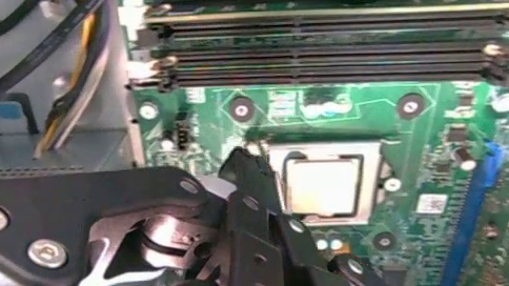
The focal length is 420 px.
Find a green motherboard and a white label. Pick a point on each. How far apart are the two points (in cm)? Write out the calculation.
Green motherboard: at (374, 104), depth ≈ 18.8 cm
White label: at (430, 204), depth ≈ 21.2 cm
Gap in the image plane ≈ 5.9 cm
Depth gap = 21.2 − 18.8 = 2.4 cm
Total distance = √(gap in the image plane² + depth gap²) = √(5.9² + 2.4²) = 6.4 cm
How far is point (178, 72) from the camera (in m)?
0.182
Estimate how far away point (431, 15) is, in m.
0.159
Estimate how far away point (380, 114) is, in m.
0.190
